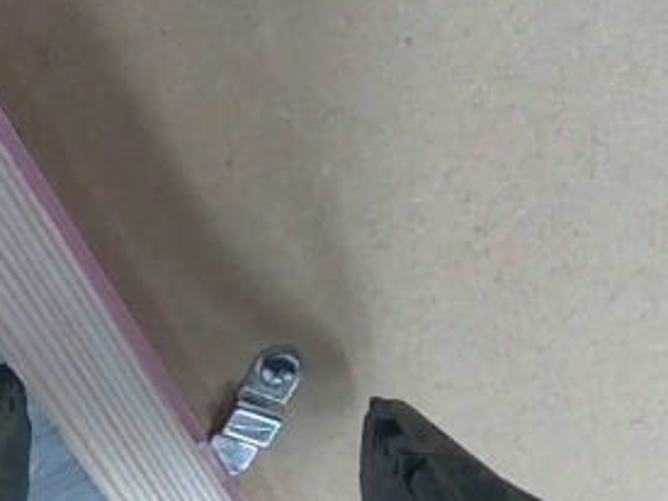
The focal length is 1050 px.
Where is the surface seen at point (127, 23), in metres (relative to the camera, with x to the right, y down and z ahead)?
(-0.028, -0.030, 0.138)

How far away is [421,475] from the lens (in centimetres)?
10.9

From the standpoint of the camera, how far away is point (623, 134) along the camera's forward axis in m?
0.162

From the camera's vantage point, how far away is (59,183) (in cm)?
14.4

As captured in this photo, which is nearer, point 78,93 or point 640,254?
point 78,93

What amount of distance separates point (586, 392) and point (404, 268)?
4.2cm

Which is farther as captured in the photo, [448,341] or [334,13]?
[448,341]

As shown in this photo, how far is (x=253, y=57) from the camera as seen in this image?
144mm

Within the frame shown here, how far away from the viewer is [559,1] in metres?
0.150

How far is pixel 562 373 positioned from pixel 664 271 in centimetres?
2.3

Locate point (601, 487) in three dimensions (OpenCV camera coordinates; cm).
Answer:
(4.7, 4.2, 19.2)

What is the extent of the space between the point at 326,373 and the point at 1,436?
6.2 cm

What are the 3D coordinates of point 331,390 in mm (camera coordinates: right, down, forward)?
(-1, 23, 171)

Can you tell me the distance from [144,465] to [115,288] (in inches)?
1.06

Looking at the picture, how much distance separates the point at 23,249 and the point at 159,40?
0.109 feet

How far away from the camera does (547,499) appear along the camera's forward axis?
19.0 cm

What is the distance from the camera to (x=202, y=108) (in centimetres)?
14.5

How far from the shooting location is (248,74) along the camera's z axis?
145 millimetres

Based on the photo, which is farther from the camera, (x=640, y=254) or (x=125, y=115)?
(x=640, y=254)

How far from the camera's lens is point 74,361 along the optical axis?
144 mm

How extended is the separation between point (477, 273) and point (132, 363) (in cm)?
5.6
